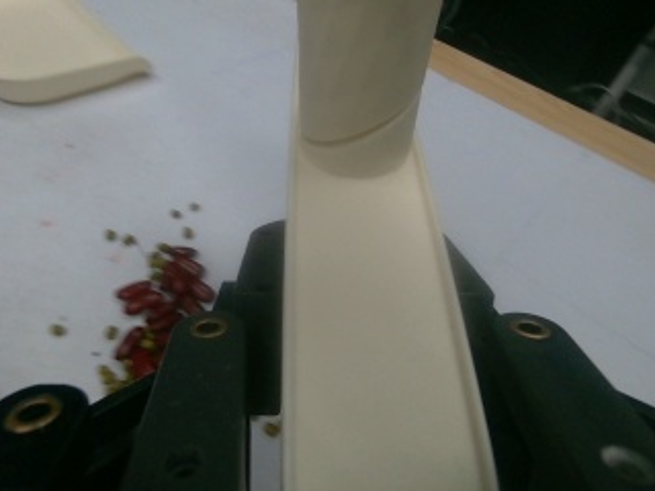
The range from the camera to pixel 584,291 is 24 centimeters.
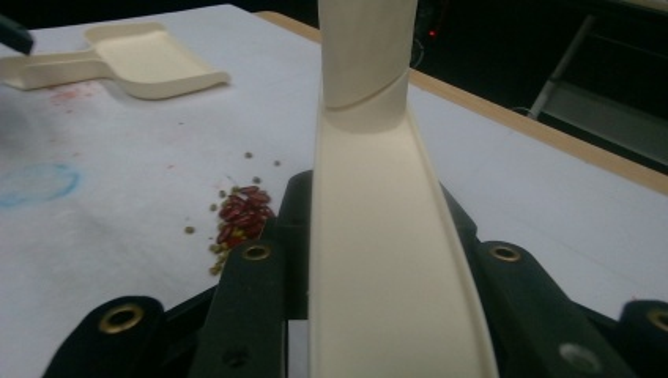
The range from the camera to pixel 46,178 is 24 centimeters.
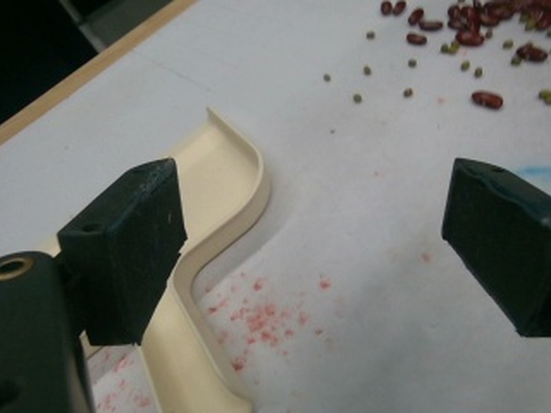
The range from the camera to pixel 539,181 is 16 centimeters.
